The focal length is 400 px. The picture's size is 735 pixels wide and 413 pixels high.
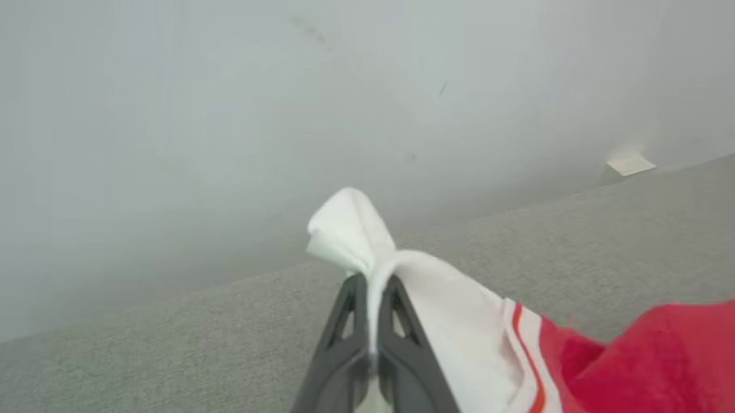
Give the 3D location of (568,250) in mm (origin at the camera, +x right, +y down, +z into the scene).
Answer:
(146, 32, 292)

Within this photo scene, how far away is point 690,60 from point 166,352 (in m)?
0.71

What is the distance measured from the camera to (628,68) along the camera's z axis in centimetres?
53.2

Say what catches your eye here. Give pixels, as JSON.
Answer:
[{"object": "soft red cloth garment", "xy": [695, 399]}]

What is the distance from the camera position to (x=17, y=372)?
0.704 ft

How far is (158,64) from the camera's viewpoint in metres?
0.36

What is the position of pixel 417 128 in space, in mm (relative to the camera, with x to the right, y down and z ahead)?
(60, -95, 494)

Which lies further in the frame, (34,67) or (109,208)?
(109,208)

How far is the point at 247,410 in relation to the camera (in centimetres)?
19.0

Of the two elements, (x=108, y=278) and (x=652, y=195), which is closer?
(x=652, y=195)

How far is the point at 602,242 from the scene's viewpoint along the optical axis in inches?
11.73

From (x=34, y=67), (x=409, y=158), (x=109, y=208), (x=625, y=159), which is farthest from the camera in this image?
(x=625, y=159)

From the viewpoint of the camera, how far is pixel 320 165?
48.6 centimetres

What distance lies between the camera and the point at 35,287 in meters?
0.48

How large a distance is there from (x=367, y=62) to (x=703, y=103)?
21.94 inches

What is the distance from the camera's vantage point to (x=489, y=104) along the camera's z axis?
50.3 centimetres

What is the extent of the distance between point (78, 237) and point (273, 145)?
251 mm

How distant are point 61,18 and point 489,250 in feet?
1.26
